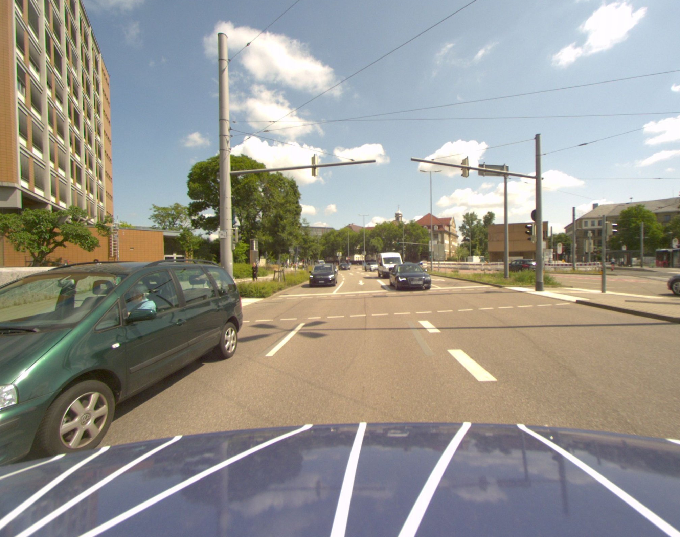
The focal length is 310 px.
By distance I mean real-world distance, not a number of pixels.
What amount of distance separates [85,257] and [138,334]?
116ft

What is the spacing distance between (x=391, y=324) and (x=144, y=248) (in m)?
33.2

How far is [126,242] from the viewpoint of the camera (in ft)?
108

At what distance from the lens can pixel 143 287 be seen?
390 cm

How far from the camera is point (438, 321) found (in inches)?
337

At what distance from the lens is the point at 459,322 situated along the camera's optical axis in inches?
333

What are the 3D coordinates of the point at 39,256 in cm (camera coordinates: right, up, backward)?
(-2364, 95, -2648)

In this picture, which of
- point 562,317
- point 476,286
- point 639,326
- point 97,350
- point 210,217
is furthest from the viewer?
point 210,217

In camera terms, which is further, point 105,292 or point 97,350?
point 105,292

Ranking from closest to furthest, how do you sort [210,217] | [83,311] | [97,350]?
[97,350], [83,311], [210,217]

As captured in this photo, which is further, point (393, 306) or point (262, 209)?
point (262, 209)

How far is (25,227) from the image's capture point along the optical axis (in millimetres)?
25222

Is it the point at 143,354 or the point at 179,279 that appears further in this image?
the point at 179,279

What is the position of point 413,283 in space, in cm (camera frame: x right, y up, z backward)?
(396, -80, -1594)

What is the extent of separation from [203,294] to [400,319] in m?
5.90

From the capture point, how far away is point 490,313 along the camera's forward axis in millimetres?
9392

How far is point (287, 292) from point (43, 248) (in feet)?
70.1

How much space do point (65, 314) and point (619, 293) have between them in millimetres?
19354

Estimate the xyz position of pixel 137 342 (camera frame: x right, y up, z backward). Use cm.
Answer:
(-218, -80, -354)

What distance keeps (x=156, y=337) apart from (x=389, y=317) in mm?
7012

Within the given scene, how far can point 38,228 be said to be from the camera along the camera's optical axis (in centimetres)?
2533

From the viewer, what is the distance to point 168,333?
158 inches

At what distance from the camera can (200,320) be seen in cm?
473
